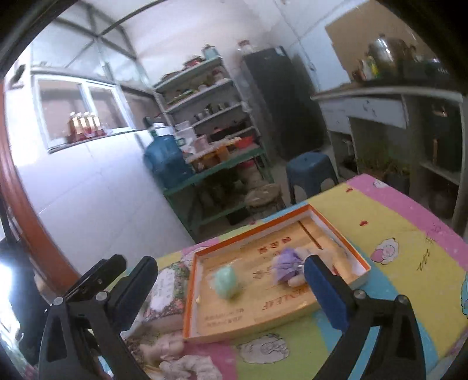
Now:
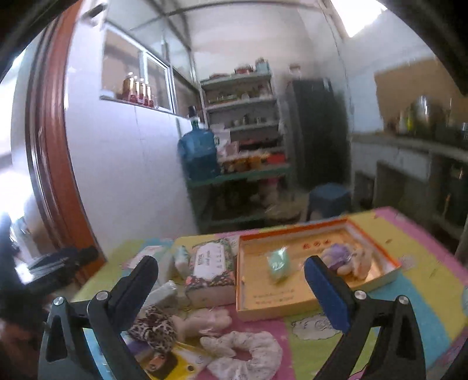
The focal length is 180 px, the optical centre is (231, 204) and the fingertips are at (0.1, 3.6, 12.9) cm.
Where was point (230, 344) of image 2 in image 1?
[183, 367]
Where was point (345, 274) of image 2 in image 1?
[299, 285]
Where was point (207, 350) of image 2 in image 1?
[168, 373]
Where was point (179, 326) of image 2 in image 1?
[146, 353]
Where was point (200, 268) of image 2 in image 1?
[155, 299]
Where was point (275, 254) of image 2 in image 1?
[224, 270]
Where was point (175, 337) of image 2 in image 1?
[144, 363]
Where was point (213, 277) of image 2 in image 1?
[163, 308]
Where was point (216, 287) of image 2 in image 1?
[166, 317]
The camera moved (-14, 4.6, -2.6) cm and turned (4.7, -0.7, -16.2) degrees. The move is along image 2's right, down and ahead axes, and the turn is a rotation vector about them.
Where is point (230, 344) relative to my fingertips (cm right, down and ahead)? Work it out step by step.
In image 1: (183, 367)
Lens distortion: too large to triangulate
Depth by eye ≈ 18.8 cm
Right of the camera ≈ -0.1 cm
Down from the camera ≈ 18.9 cm
From the fingertips = (right, down, depth) - fingertips = (-0.1, 18.9, 18.8) - (0.1, 3.6, 12.9) = (-0.2, 15.3, 5.9) cm
Between the fingers? no
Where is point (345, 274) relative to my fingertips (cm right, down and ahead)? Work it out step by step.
In image 1: (299, 285)
Lens distortion: too large to triangulate
Depth by eye ≈ 26.4 cm
Right of the camera ≈ 20.9 cm
Down from the camera ≈ 12.9 cm
From the fingertips = (right, down, depth) - fingertips = (20.9, 12.9, 26.4) - (0.1, 3.6, 12.9) = (20.8, 9.3, 13.5) cm
Between the fingers? no
